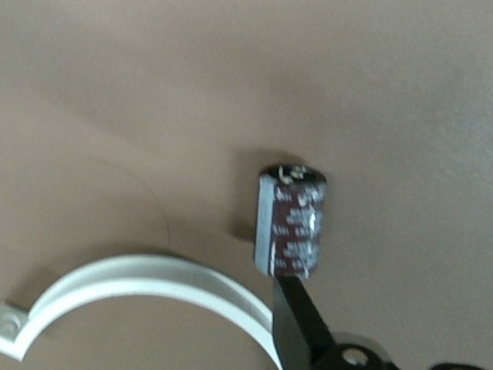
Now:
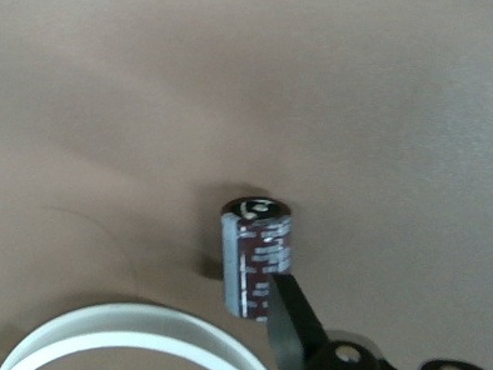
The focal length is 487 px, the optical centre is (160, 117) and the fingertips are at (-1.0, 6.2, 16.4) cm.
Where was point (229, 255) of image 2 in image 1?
[264, 215]
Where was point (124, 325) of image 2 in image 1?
[155, 275]
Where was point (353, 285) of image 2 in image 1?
[378, 256]
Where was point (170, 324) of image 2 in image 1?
[198, 278]
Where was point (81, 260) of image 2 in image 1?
[119, 211]
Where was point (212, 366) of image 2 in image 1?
[236, 320]
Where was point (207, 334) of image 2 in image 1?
[232, 291]
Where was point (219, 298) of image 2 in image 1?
[249, 255]
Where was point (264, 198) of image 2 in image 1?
[300, 165]
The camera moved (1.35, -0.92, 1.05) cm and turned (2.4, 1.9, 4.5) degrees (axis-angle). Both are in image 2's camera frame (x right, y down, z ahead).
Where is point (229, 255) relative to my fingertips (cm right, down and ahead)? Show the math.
In image 1: (264, 215)
Lens distortion: small
Without the rotation = (264, 215) rotated by (-2.4, -1.9, -4.5) degrees = (256, 228)
Disparity in x = 256 − 229 = 27 px
Pixels from centre = 256 − 160 = 96 px
Depth = (focal length × move right − pixels from centre × move ahead) ÷ disparity = (487 × 1.35 − 96 × 1.05) ÷ 27 = (657.45 − 100.8) ÷ 27 = 556.65 ÷ 27 = 20.6 cm
Right of the camera = (x − centre x) × depth ÷ focal length = (229 − 160) × 20.6 ÷ 487 = 2.9 cm
Down from the camera = (y − centre y) × depth ÷ focal length = (255 − 117) × 20.6 ÷ 487 = 5.8 cm
From the fingertips = (right, down, depth) − fingertips = (2.9, 5.8, 20.6) − (-1.0, 6.2, 16.4) = (3.9, -0.4, 4.2) cm
Between the fingers? no
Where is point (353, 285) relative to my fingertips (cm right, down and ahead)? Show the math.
In image 1: (378, 256)
Lens distortion: small
Without the rotation = (378, 256) rotated by (-2.4, -1.9, -4.5) degrees = (372, 259)
Disparity in y = 259 − 285 = -26 px
Pixels from centre = 259 − 117 = 142 px
Depth = (focal length × move down − pixels from centre × move ahead) ÷ disparity = (487 × (-0.92) − 142 × 1.05) ÷ (-26) = (-448.04 − 149.1) ÷ (-26) = -597.14 ÷ (-26) = 23.0 cm
Right of the camera = (x − centre x) × depth ÷ focal length = (353 − 160) × 23.0 ÷ 487 = 9.1 cm
Down from the camera = (y − centre y) × depth ÷ focal length = (285 − 117) × 23.0 ÷ 487 = 7.9 cm
From the fingertips = (right, down, depth) − fingertips = (9.1, 7.9, 23.0) − (-1.0, 6.2, 16.4) = (10.1, 1.7, 6.6) cm
Between the fingers? no
